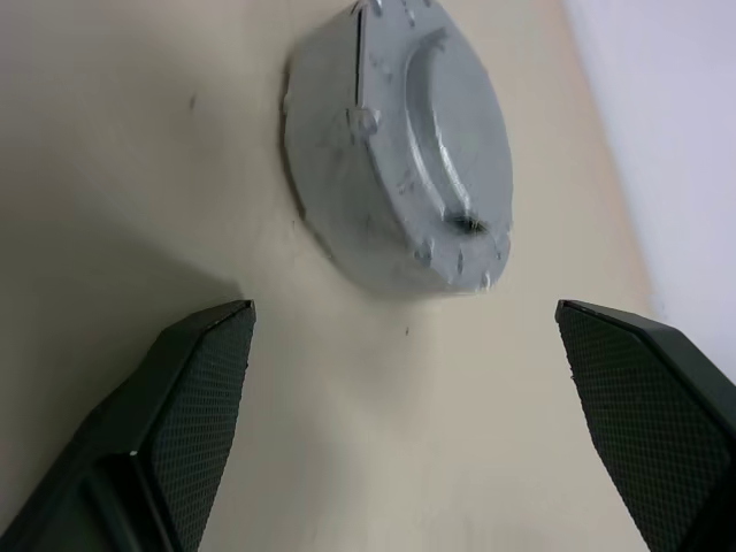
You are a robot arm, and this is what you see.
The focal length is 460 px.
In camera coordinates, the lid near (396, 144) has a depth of 3.9 inches.
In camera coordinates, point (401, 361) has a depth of 5.7 inches.
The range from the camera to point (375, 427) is 5.1 inches.
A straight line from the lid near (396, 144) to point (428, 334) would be 3.1 inches long.
